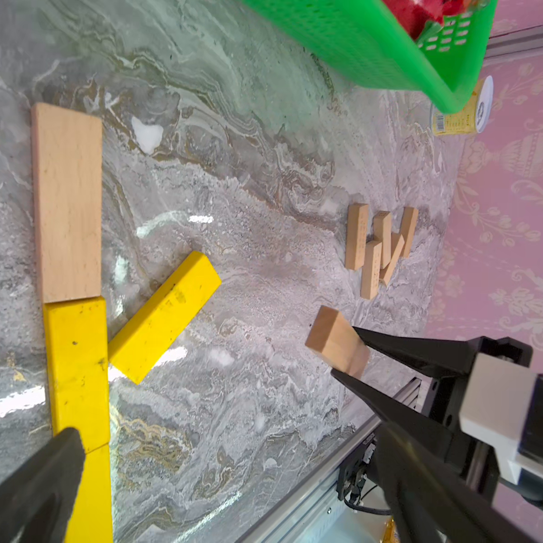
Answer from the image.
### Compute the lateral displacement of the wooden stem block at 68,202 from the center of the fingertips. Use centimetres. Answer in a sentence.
The sideways correction needed to align the end effector with the wooden stem block at 68,202 is 8.1cm left.

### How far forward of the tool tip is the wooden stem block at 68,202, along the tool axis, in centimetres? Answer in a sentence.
Along where the gripper points, the separation between its tips and the wooden stem block at 68,202 is 8.8cm.

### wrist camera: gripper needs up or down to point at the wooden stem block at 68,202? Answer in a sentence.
In image space, the end effector points at the wooden stem block at 68,202 after moving up.

